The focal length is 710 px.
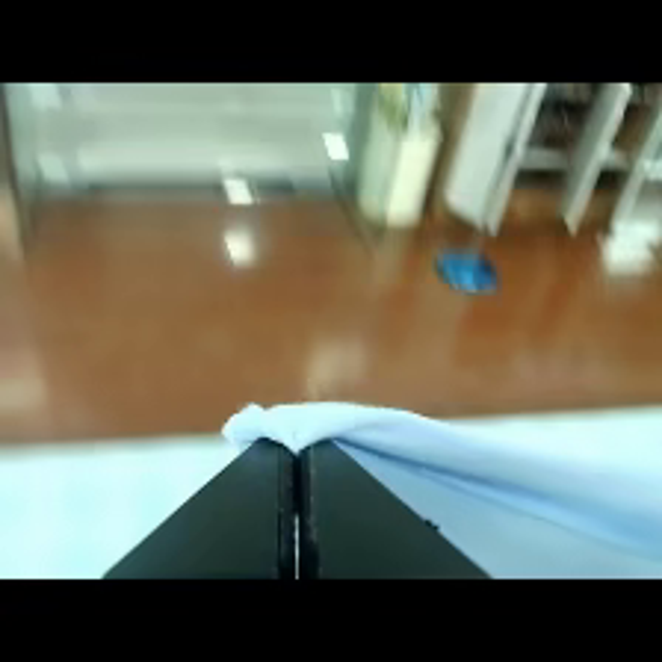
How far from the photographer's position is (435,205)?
1.20m
